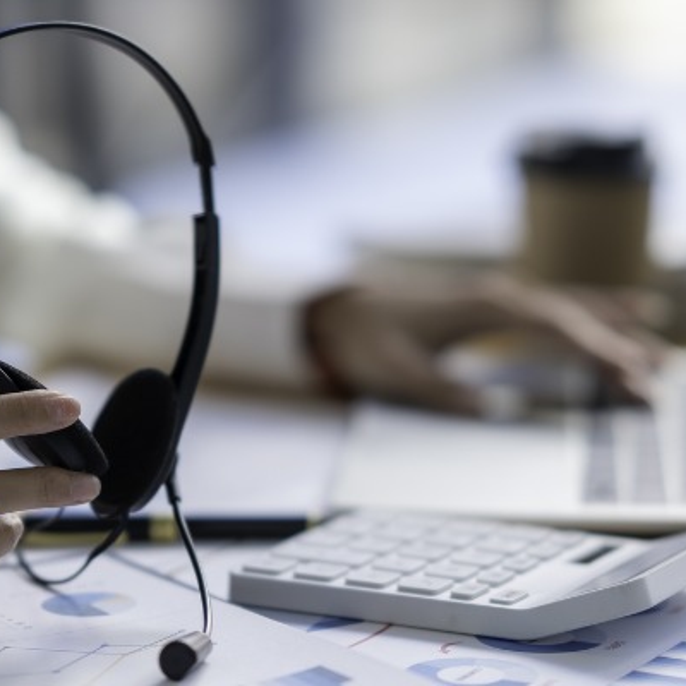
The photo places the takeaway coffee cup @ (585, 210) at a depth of 138.2 cm.
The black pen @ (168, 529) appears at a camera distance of 98.3 cm.
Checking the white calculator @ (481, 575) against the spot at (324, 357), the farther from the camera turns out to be the spot at (324, 357).
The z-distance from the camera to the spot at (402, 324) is 127.2 cm.
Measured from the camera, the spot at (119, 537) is 97.6 cm away.
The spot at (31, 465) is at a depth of 85.5 cm.
